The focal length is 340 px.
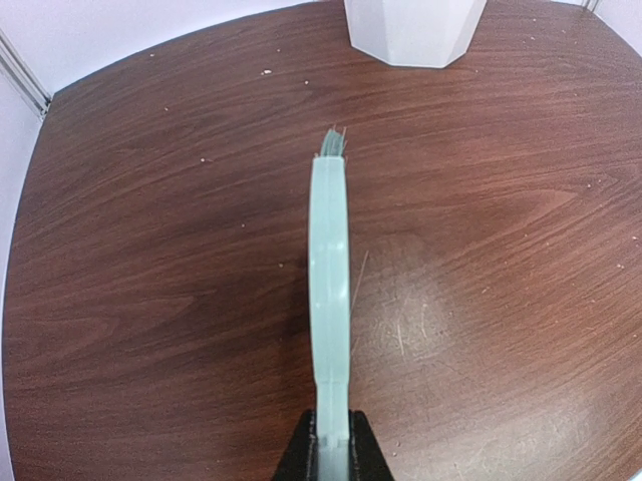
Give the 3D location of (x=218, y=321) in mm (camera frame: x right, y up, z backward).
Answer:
(-84, -53, -241)

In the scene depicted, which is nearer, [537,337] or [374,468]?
[374,468]

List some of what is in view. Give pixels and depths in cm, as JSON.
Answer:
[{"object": "brush", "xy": [329, 271], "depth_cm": 8.3}, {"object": "white bin", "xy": [412, 29], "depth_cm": 30.0}]

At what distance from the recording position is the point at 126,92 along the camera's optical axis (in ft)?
1.208

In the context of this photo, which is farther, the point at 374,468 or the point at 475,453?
the point at 475,453

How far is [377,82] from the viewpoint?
0.340m

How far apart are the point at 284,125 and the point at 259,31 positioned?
21.2cm

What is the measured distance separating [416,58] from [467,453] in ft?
1.286

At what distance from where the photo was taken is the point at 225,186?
11.43 inches

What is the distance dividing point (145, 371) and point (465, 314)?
25.0 centimetres

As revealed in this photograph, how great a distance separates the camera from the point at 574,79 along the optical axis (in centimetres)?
35.2

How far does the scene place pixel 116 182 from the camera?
0.992 ft

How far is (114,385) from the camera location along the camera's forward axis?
0.726 ft

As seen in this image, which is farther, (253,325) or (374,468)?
(253,325)

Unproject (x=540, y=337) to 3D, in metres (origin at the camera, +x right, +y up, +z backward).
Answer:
(0.165, -0.068, -0.224)

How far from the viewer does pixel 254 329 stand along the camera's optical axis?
23.8 cm

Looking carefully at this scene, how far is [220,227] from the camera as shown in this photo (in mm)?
273

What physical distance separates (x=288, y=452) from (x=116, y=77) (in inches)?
21.14
